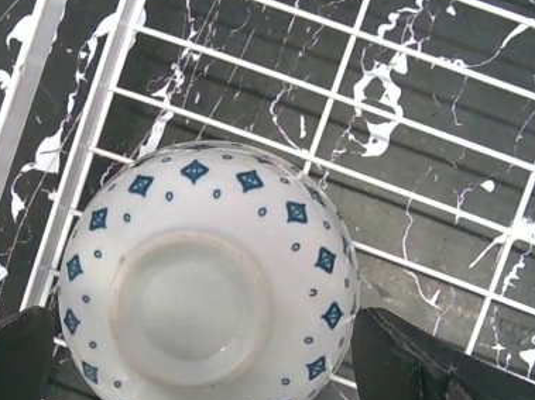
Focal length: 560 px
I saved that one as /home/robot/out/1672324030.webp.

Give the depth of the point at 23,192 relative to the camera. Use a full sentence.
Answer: The point at 23,192 has a depth from the camera of 267 millimeters.
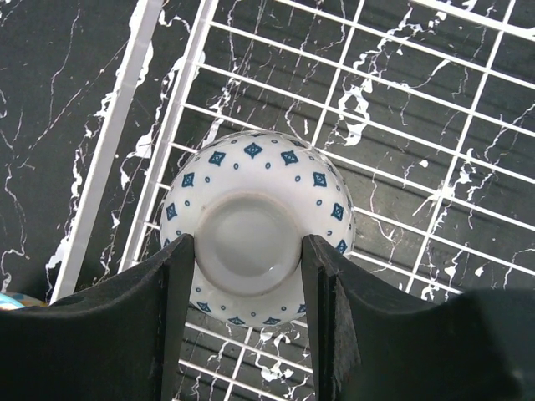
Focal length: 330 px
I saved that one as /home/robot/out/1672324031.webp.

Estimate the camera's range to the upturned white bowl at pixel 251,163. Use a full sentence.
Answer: The depth of the upturned white bowl at pixel 251,163 is 155 millimeters.
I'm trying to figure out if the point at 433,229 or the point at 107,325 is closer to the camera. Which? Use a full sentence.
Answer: Between the point at 107,325 and the point at 433,229, the nearer to the camera turns out to be the point at 107,325.
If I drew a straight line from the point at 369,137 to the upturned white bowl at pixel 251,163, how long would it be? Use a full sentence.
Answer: The direct distance between the point at 369,137 and the upturned white bowl at pixel 251,163 works out to 123 millimeters.
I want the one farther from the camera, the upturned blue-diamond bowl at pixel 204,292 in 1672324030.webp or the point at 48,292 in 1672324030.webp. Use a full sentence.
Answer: Of the upturned blue-diamond bowl at pixel 204,292 in 1672324030.webp and the point at 48,292 in 1672324030.webp, the more remote from the camera is the point at 48,292 in 1672324030.webp.
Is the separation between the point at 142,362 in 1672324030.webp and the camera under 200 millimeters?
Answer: yep
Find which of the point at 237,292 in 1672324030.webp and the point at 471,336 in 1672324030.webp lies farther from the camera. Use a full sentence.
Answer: Seen from the camera, of the point at 237,292 in 1672324030.webp and the point at 471,336 in 1672324030.webp the further one is the point at 471,336 in 1672324030.webp.
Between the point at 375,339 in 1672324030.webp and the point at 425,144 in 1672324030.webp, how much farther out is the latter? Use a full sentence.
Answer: The difference in camera distance, the point at 425,144 in 1672324030.webp minus the point at 375,339 in 1672324030.webp, is 140 millimeters.
